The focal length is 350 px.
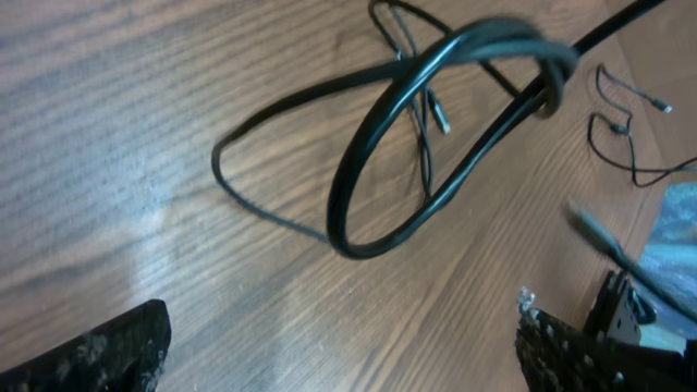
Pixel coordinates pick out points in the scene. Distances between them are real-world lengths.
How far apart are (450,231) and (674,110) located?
26.89 inches

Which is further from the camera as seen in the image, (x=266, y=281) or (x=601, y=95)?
(x=601, y=95)

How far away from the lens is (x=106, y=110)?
18.7 cm

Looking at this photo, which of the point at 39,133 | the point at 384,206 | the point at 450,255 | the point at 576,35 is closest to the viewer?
the point at 39,133

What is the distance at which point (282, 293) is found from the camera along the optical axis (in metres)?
0.226

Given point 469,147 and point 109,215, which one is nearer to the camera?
point 109,215

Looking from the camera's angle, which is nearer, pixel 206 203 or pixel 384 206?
pixel 206 203

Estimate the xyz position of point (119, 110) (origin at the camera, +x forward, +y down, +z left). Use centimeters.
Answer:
(19.0, -4.7, 12.5)

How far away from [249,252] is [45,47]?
148mm

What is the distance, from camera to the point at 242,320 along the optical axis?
210 mm

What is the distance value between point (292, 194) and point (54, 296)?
13.4 centimetres

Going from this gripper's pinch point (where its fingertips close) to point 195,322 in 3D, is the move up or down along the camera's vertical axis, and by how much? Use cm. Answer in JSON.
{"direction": "down", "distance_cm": 3.6}

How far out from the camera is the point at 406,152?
0.309m

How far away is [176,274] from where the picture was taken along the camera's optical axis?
0.636 ft

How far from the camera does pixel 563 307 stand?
41.8cm

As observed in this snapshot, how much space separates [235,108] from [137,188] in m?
0.077

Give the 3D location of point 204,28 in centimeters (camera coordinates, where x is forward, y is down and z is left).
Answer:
(22.4, -10.7, 9.3)

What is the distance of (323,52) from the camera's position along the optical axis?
274mm

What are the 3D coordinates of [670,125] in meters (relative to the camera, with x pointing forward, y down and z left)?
(0.702, -0.142, -0.642)

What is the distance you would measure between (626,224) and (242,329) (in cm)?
62.4

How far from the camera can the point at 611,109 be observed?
60.6 centimetres

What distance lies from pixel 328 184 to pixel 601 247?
45.5 centimetres

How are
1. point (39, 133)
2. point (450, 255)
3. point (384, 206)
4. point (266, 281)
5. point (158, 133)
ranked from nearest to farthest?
point (39, 133), point (158, 133), point (266, 281), point (384, 206), point (450, 255)

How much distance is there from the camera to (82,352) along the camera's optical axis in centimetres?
6.5

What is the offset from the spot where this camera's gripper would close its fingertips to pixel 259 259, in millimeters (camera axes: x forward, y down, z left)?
(126, 6, 55)

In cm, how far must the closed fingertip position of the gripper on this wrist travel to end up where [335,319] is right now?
15.9

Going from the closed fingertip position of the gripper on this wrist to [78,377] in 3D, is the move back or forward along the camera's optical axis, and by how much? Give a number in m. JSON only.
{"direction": "back", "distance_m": 0.031}
